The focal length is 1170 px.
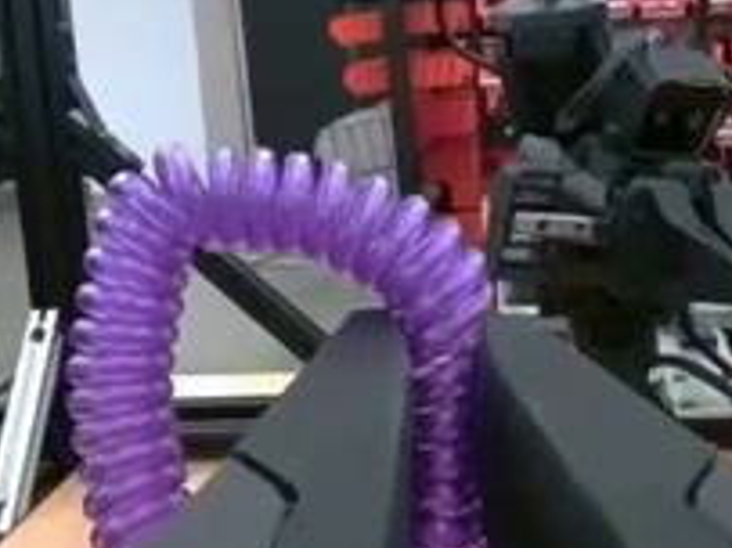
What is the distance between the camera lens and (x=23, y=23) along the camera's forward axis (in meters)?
0.732

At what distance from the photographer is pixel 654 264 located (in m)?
0.534

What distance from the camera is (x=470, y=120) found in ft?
8.608

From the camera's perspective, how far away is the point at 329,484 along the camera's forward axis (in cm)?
7.2

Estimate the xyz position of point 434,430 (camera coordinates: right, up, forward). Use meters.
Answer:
(0.005, -0.013, 0.098)

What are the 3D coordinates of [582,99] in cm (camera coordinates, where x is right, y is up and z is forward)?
(11.1, 9.1, 60.2)

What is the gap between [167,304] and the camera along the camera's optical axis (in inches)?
4.21

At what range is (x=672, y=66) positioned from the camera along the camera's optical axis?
56.7 centimetres

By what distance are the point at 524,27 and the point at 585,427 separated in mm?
547

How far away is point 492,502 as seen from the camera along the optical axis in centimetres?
9.4

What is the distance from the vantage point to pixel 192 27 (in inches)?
175.16

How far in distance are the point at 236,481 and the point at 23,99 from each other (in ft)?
2.351

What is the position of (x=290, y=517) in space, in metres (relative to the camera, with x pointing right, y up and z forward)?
(-0.004, -0.014, 0.068)

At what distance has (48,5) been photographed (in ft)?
2.426

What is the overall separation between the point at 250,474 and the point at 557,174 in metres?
0.497
